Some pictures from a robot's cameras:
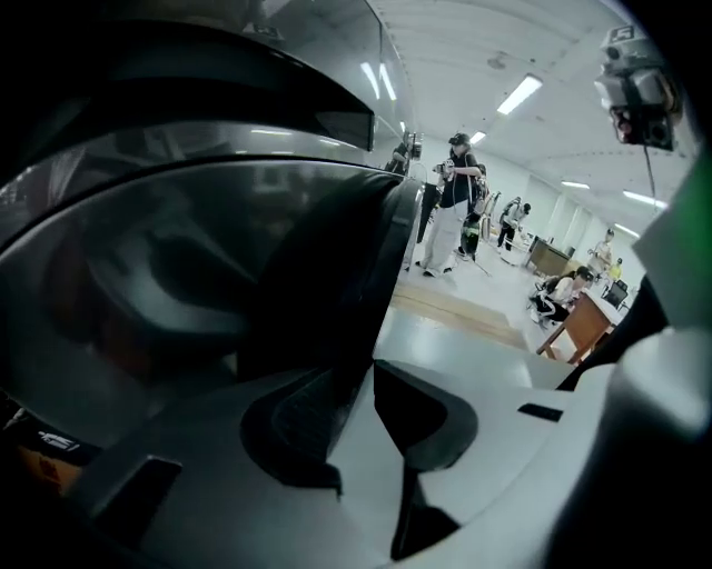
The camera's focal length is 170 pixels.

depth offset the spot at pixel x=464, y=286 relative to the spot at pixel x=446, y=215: 0.27 metres
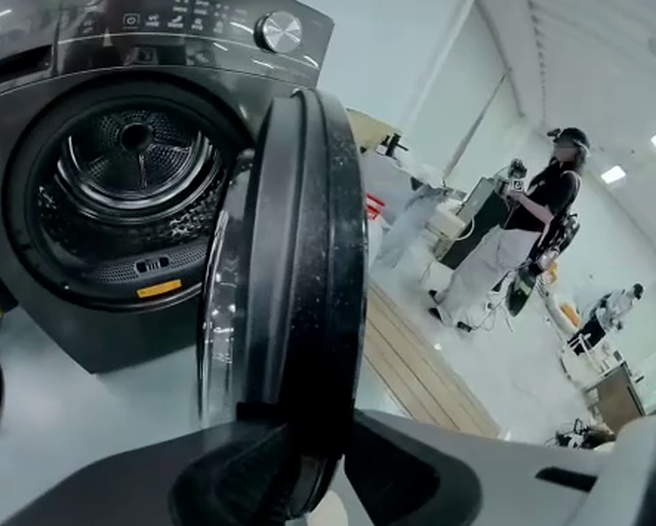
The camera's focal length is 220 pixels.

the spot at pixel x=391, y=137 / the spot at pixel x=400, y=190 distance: 0.51 metres
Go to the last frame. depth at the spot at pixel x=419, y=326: 1.51 metres
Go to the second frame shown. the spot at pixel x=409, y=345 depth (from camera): 1.17 metres
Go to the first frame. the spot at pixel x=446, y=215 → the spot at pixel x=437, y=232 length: 0.22 metres
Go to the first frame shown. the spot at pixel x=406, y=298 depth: 1.41 metres
